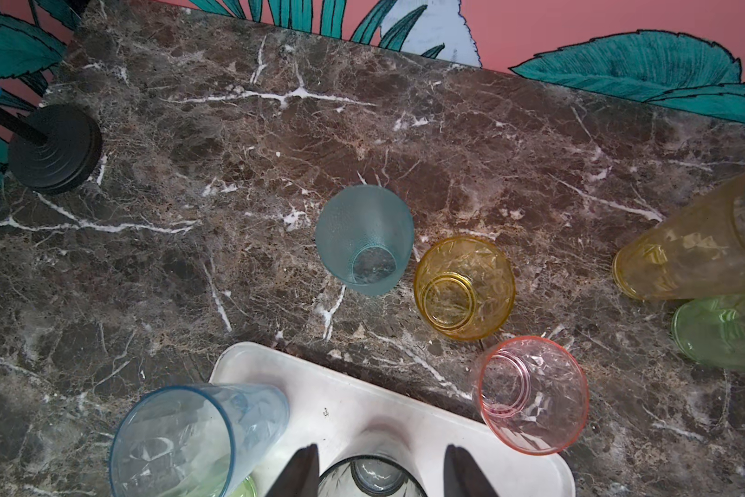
[INFO] gripper opening for the frosted teal tumbler @ (365, 223): 8 cm
[INFO] true distance the frosted teal tumbler @ (365, 223) to the short pink tumbler @ (529, 379): 23 cm
[INFO] the tray range from camera: 33 cm
[INFO] viewer distance to the frosted teal tumbler @ (365, 223): 25 cm
